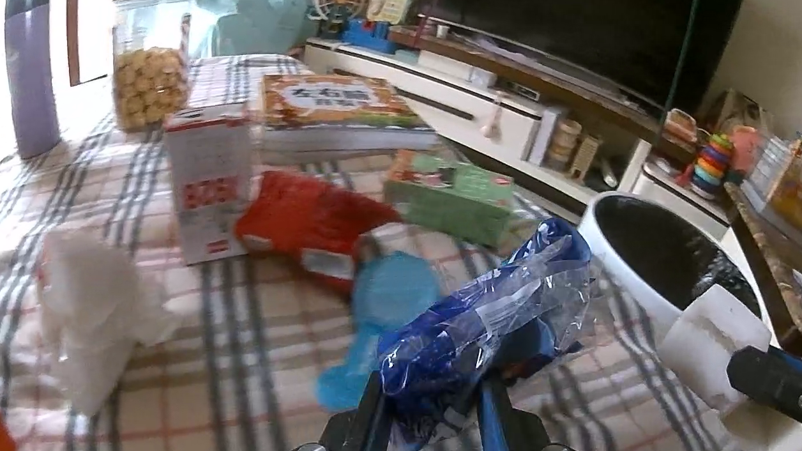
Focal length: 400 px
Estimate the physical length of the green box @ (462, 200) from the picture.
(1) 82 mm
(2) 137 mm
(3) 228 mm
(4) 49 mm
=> (1)
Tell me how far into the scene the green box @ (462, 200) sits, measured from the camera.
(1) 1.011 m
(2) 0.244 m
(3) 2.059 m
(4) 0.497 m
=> (2)
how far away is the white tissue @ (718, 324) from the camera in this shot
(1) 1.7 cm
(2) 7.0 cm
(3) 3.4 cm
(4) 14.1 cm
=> (4)
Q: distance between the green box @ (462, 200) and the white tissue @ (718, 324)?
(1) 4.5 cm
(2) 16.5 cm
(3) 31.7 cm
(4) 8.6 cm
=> (2)
